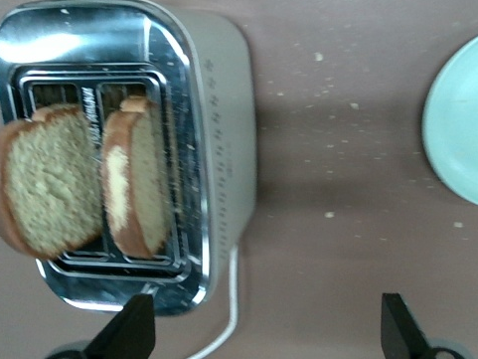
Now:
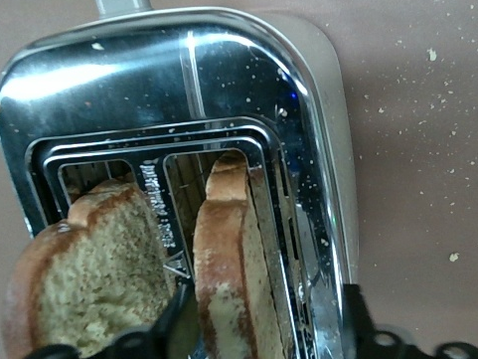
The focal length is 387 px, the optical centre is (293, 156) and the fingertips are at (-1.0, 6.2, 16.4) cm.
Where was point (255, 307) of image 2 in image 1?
[138, 169]
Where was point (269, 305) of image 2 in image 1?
[154, 184]
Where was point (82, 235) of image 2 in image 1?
[40, 125]
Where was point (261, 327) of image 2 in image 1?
[141, 184]
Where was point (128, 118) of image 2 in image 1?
[78, 56]
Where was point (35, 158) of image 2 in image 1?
[15, 77]
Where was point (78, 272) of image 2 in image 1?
[34, 147]
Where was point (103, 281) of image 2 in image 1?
[50, 160]
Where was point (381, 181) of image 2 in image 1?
[277, 148]
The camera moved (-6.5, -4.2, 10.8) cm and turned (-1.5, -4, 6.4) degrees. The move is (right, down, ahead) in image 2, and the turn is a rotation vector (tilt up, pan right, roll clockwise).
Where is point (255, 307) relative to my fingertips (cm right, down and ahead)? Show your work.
Match in image 1: (138, 169)
Lens distortion: small
Without the rotation = (138, 169) rotated by (1.5, 4, -6.4) degrees = (170, 174)
Disparity in y = 174 - 307 = -133 px
Pixels from centre = 174 - 156 = 18 px
Depth = (focal length · move down - pixels from centre · move ahead) / disparity = (387 · (-4.2) - 18 · 10.8) / (-133) = (-1625.4 - 194.4) / (-133) = -1819.8 / (-133) = 13.7 cm
Right of the camera = (x - centre x) · depth / focal length = (255 - 293) · 13.7 / 387 = -1.3 cm
Down from the camera = (y - centre y) · depth / focal length = (307 - 156) · 13.7 / 387 = 5.3 cm
Offset = (right, down, depth) - fingertips = (-1.3, 5.3, 13.7) - (-1.0, 6.2, 16.4) = (-0.3, -0.9, -2.7) cm
Between the fingers? maybe
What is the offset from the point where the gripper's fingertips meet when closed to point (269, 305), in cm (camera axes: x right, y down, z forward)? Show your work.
Match in image 1: (154, 184)
Lens distortion: small
Without the rotation = (154, 184) rotated by (1.5, 4, -6.4) degrees = (187, 187)
Disparity in y = 187 - 305 = -118 px
Pixels from centre = 187 - 156 = 31 px
Depth = (focal length · move down - pixels from centre · move ahead) / disparity = (387 · (-4.2) - 31 · 10.8) / (-118) = (-1625.4 - 334.8) / (-118) = -1960.2 / (-118) = 16.6 cm
Right of the camera = (x - centre x) · depth / focal length = (269 - 293) · 16.6 / 387 = -1.0 cm
Down from the camera = (y - centre y) · depth / focal length = (305 - 156) · 16.6 / 387 = 6.4 cm
Offset = (right, down, depth) - fingertips = (-1.0, 6.4, 16.6) - (-1.0, 6.2, 16.4) = (0.0, 0.2, 0.2) cm
Between the fingers? yes
